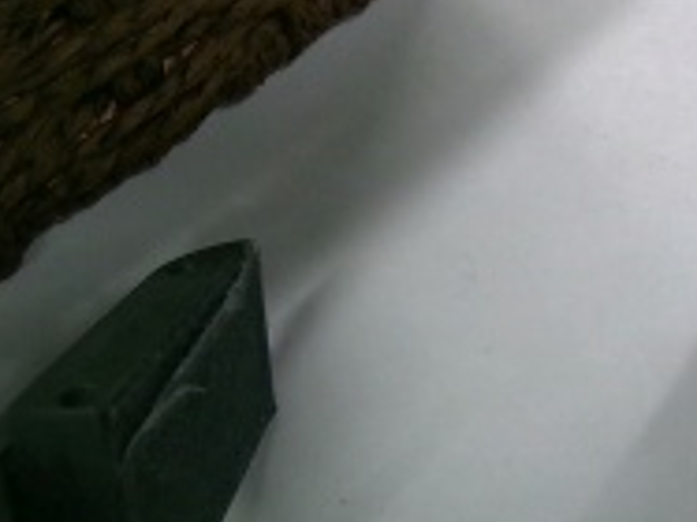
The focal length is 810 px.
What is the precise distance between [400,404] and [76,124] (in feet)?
0.177

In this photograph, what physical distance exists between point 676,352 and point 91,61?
3.22 inches

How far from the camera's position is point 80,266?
0.118 m

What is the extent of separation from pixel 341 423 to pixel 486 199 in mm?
37

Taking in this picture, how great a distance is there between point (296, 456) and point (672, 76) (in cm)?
8.0

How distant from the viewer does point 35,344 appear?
0.113 metres

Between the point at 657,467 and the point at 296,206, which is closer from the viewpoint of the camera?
the point at 657,467

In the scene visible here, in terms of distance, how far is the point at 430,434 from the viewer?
100mm

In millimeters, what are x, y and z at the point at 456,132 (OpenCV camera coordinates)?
(17, -19, 121)

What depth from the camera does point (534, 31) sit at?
0.420 ft

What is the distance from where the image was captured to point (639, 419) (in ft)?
0.318

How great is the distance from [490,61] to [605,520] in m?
0.071

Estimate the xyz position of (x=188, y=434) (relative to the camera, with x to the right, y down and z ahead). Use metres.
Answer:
(-0.013, 0.015, 0.074)

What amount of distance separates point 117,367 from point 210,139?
6.2 cm

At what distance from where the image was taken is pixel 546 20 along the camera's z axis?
5.07 inches

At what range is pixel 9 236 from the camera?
4.43 inches

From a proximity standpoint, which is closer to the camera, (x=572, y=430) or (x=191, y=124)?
(x=572, y=430)

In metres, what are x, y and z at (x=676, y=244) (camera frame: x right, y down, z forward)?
(0.046, -0.002, 0.107)

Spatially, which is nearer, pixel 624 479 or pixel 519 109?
pixel 624 479

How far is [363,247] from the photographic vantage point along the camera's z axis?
0.114m

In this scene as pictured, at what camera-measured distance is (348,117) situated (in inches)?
4.90
